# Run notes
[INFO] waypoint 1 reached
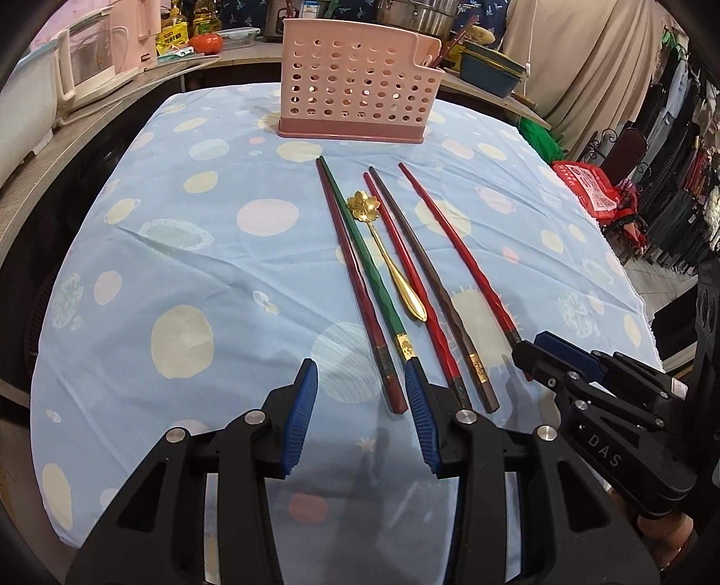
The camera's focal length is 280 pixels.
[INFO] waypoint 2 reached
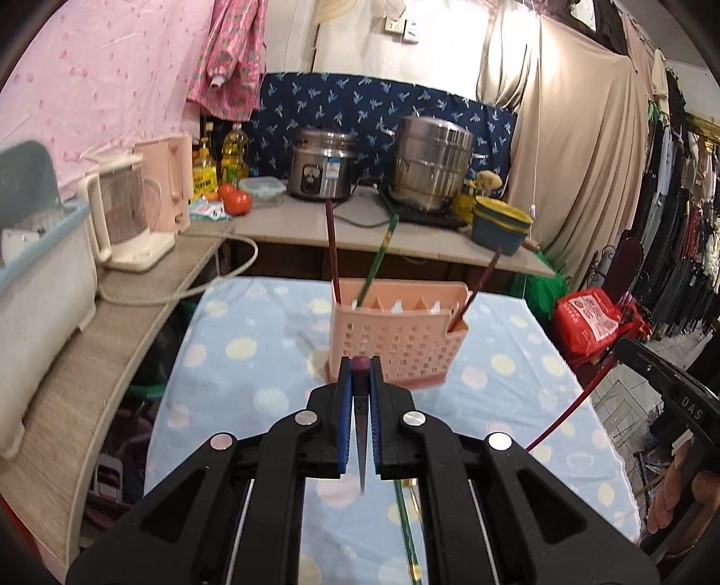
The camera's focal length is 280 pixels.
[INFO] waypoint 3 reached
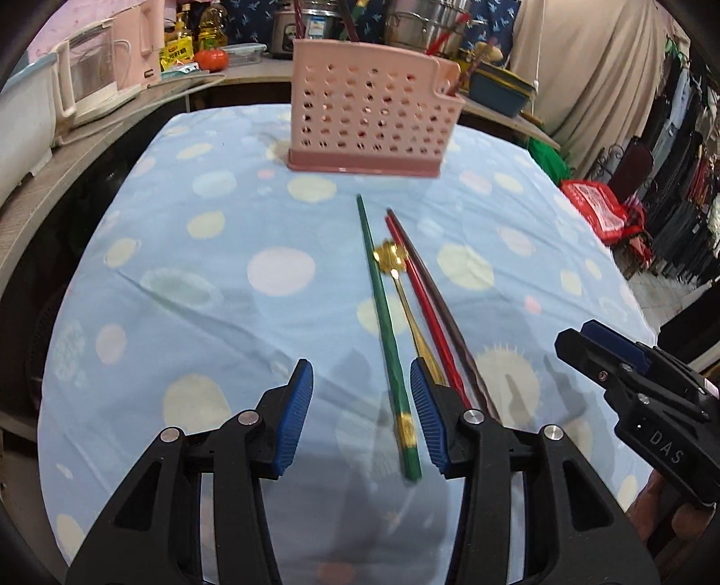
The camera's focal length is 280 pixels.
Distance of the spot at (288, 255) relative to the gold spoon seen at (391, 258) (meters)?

0.077m.

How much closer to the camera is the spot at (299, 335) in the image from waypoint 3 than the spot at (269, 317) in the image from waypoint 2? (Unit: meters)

0.310m.

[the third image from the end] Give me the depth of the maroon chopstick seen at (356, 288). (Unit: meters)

0.178m.

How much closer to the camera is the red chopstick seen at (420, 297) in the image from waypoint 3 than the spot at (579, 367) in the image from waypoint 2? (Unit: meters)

0.647m.

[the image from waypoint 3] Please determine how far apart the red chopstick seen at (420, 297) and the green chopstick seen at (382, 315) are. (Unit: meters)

0.034m.

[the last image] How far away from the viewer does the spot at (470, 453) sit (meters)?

0.064m.

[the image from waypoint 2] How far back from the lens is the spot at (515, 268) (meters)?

0.799m.

